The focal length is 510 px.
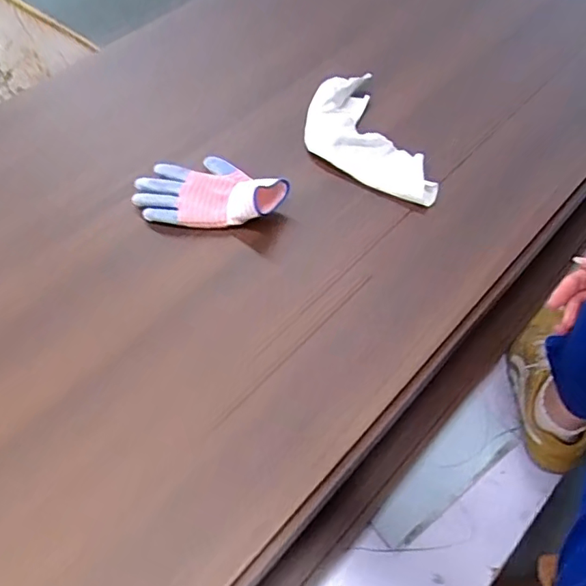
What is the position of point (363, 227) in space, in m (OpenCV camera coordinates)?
(0.084, -0.079, 0.617)

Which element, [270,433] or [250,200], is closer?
[270,433]

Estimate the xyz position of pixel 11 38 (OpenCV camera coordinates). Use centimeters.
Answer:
(-58.6, -53.0, 106.8)

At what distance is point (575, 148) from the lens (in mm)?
722

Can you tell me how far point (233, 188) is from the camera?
0.621 m

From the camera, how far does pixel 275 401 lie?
0.516 metres

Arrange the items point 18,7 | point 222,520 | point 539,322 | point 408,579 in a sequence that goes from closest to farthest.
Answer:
1. point 222,520
2. point 408,579
3. point 539,322
4. point 18,7

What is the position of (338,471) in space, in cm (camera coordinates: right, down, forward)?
(4.3, 16.8, 48.2)

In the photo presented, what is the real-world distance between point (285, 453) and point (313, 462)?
29 mm

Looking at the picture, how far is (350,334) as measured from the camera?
0.550 meters

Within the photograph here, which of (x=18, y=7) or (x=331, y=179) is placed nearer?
(x=331, y=179)

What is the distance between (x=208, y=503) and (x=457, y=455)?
36.4cm

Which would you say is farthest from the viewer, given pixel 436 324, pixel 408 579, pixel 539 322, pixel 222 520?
pixel 539 322

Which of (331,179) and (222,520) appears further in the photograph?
(331,179)

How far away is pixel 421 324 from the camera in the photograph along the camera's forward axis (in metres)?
0.567

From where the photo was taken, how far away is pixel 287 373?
0.523 meters

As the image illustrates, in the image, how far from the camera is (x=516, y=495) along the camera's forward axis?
67.2 centimetres

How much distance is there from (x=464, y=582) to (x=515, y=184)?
1.680 ft

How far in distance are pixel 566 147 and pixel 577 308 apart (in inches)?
12.48

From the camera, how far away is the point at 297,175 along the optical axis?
65.5 cm

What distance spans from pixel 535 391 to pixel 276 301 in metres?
0.372

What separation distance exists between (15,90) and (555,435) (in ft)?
3.944

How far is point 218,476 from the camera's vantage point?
0.498 m
